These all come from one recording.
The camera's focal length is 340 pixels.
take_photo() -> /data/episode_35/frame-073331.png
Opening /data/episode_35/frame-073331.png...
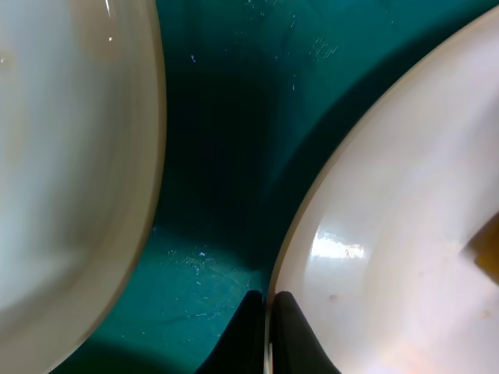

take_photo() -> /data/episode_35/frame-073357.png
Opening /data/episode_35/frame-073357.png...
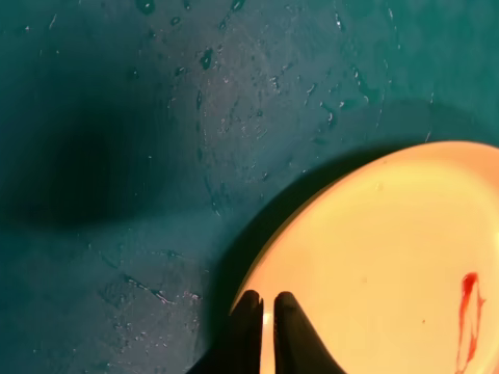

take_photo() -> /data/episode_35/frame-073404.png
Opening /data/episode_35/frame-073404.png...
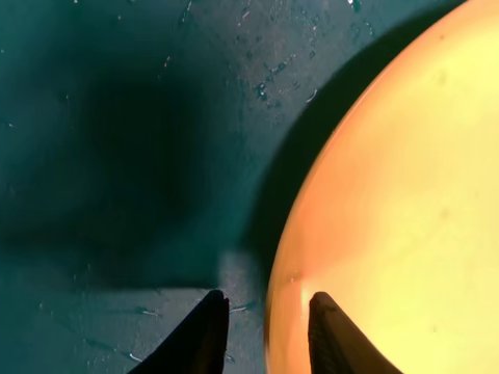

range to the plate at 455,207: 11 cm
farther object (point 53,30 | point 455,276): point 455,276
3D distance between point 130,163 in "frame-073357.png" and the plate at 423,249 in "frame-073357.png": 13 cm
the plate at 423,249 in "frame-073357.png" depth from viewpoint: 15 cm
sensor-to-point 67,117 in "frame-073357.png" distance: 11 cm
